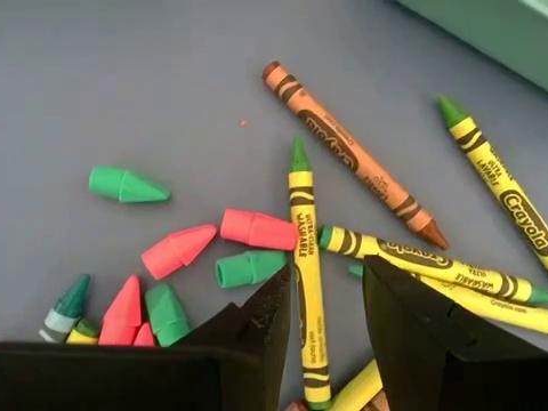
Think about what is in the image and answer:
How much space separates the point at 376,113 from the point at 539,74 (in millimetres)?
62

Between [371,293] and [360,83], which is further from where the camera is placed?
[360,83]

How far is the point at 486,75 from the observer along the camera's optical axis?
14.8cm

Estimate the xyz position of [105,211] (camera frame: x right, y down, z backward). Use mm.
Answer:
(-58, 2, -129)

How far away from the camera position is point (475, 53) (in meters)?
0.15

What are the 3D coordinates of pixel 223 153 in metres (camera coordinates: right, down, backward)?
(-0.018, -0.019, -0.135)

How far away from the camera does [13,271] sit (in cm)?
12.5

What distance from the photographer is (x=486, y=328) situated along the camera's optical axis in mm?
62

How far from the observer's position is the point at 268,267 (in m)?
0.13

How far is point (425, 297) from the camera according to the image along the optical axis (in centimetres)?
7.6

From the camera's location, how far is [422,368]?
6.5 cm

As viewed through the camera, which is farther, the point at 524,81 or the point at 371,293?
the point at 524,81

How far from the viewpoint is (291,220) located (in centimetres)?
13.4

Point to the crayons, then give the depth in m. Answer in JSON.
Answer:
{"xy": [307, 284], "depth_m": 0.126}

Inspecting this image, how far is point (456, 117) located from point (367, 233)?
0.06 metres

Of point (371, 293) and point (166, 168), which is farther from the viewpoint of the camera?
point (166, 168)

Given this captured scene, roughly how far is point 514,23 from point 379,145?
5.8 cm

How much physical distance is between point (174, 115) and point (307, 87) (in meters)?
0.05
